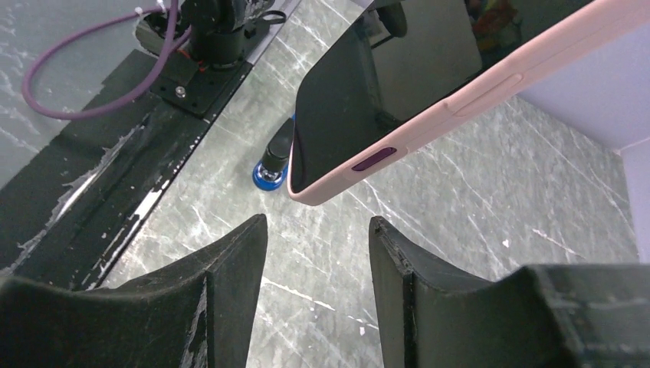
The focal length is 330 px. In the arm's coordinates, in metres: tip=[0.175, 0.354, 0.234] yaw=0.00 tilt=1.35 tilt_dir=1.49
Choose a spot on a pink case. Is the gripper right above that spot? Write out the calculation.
Pink case: at (608, 18)
Spot straight below the gripper: (318, 224)
Error right in the picture ≈ 0.023 m
Error up in the picture ≈ 0.007 m
Picture right, in the arm's axes = (cos(yaw), sin(yaw)) = (cos(0.00), sin(0.00)) = (1.000, 0.000)
Picture up, in the arm's axes = (-sin(yaw), cos(yaw)) = (0.000, 1.000)
Move = error right × picture right + error up × picture up = 0.023 × (1.000, 0.000) + 0.007 × (0.000, 1.000) = (0.023, 0.007) m
Target = tip + move = (0.175, 0.354) + (0.023, 0.007) = (0.198, 0.361) m
Distance to move = √(0.023² + 0.007²) = 0.024 m
Lined up (within 0.02 m)? 0.024 ≥ 0.02, so no
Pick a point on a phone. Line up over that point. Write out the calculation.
Phone: at (429, 60)
Spot straight below the gripper: (318, 224)
Error right in the picture ≈ 0.008 m
Error up in the picture ≈ 0.024 m
Picture right, in the arm's axes = (cos(yaw), sin(yaw)) = (cos(0.00), sin(0.00)) = (1.000, 0.000)
Picture up, in the arm's axes = (-sin(yaw), cos(yaw)) = (0.000, 1.000)
Move = error right × picture right + error up × picture up = 0.008 × (1.000, 0.000) + 0.024 × (0.000, 1.000) = (0.008, 0.024) m
Target = tip + move = (0.175, 0.354) + (0.008, 0.024) = (0.183, 0.378) m
Distance to move = √(0.008² + 0.024²) = 0.025 m
Already lined up (within 0.02 m)? 0.025 ≥ 0.02, so no
